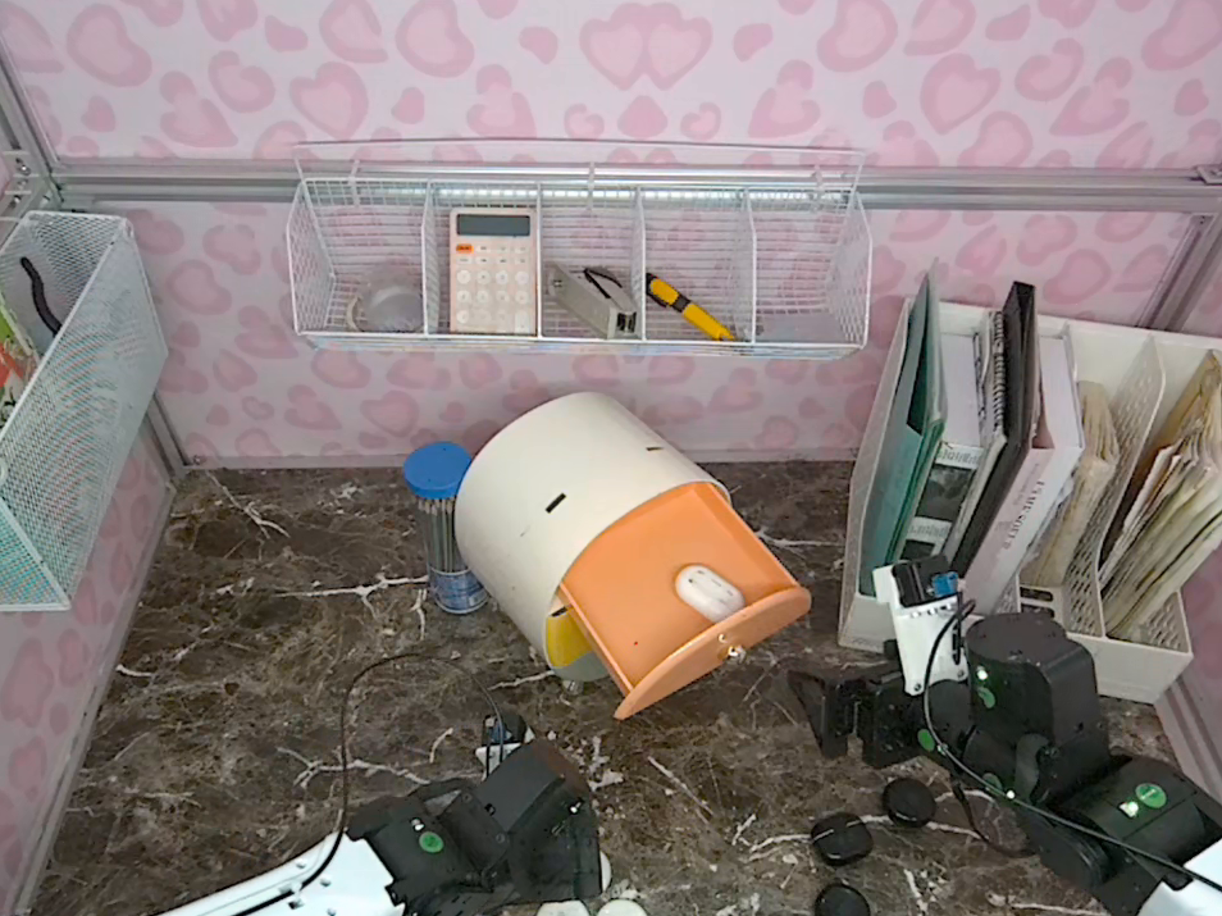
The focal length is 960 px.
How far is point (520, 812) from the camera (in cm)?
62.4
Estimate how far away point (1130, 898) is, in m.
0.521
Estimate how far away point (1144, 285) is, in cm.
108.0
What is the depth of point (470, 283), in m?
0.973
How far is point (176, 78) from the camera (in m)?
0.908
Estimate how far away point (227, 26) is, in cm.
87.2
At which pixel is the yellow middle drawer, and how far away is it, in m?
(565, 639), 0.874 m
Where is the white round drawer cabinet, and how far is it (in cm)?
(542, 478), 93.1 cm
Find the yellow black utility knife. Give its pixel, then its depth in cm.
(666, 295), 100.3 cm
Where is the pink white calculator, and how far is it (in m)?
(493, 283), 0.973 m
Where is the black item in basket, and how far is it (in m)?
(35, 279), 0.898 m
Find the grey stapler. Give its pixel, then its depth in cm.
(606, 317), 91.2 cm
